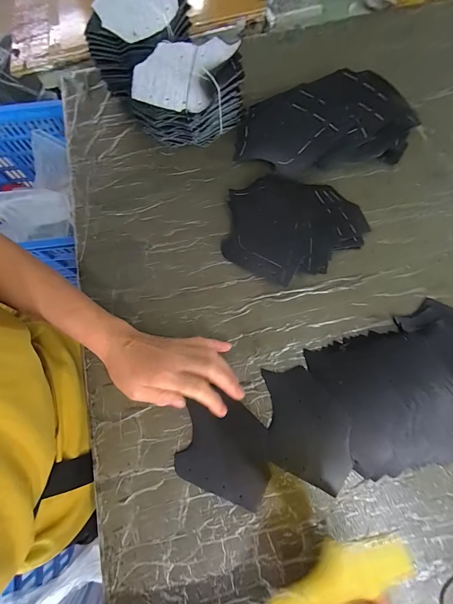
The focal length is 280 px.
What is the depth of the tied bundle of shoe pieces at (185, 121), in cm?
39.9
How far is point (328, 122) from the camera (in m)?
0.385
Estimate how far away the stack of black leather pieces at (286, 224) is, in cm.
38.0
